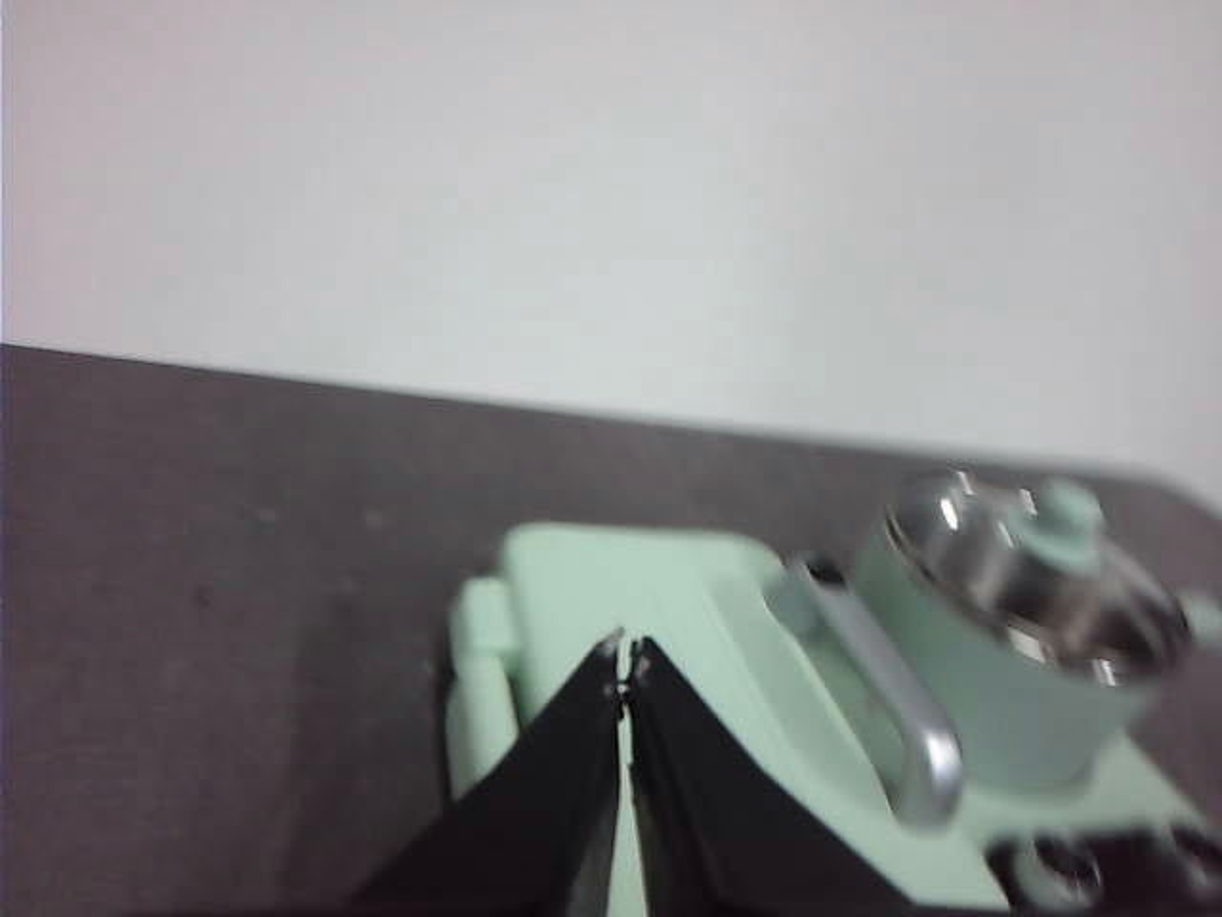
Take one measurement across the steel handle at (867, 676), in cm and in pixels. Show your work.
Physical span ≈ 13.3 cm
Edges: (797, 561), (951, 814)
Span in pixels = √((951 − 797)² + (814 − 561)²) = 296 px
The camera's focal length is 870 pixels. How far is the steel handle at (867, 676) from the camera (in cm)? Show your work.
Depth = focal length × physical span / span in pixels = 870 × 13.3 / 296 = 39.1 cm
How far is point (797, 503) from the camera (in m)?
0.749
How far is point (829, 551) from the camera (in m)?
0.692
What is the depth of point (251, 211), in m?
0.641
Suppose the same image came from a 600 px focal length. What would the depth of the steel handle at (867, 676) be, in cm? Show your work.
Depth = focal length × physical span / span in pixels = 600 × 13.3 / 296 = 27.0 cm
